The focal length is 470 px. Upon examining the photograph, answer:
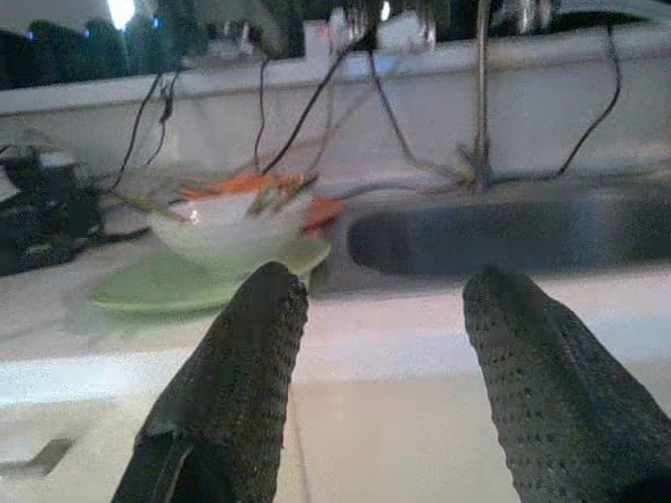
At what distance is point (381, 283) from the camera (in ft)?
1.286

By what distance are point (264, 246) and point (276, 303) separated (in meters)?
0.337

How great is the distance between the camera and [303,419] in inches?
13.76

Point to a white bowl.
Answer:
[223, 227]

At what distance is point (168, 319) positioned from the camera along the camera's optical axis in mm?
367

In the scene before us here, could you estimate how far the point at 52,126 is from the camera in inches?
31.86

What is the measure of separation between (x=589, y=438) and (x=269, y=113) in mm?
774

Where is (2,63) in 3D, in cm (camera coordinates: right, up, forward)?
(-57.9, 32.8, 81.3)

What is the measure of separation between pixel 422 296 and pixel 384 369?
0.074 m

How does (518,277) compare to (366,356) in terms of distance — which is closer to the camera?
(518,277)

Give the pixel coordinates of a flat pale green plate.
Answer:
(161, 285)

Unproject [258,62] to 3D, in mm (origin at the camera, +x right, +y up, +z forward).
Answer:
(-124, 305, 743)

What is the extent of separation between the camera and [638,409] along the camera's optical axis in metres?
0.060

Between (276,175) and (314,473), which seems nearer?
(314,473)

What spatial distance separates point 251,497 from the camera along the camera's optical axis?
2.58 inches

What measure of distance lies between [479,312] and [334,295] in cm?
28.6

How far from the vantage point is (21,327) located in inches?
15.37

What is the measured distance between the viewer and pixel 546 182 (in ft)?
2.533

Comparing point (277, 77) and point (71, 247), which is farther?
point (277, 77)
